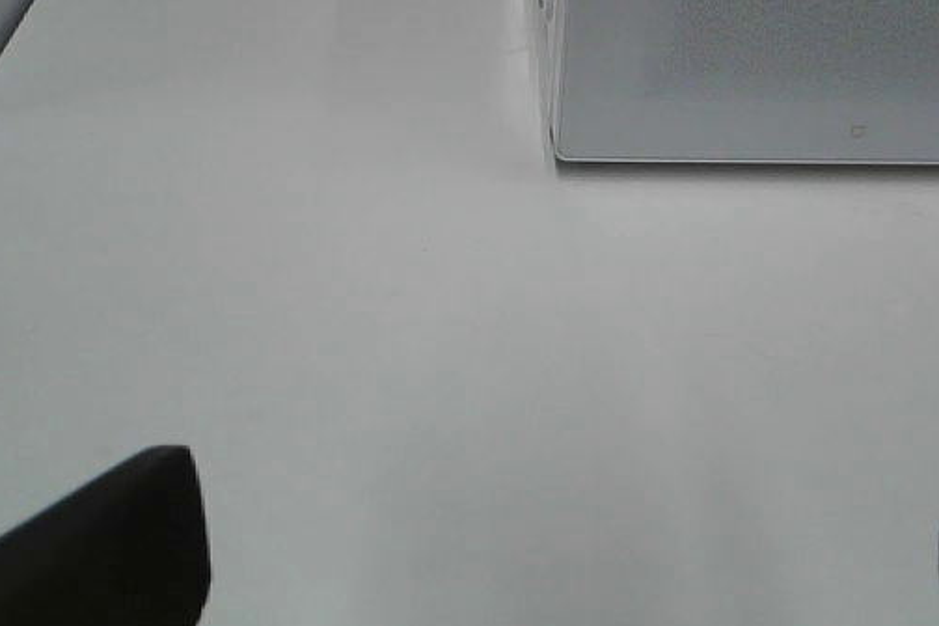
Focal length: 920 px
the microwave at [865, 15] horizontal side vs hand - Right.
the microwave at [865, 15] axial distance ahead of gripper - 37 cm.
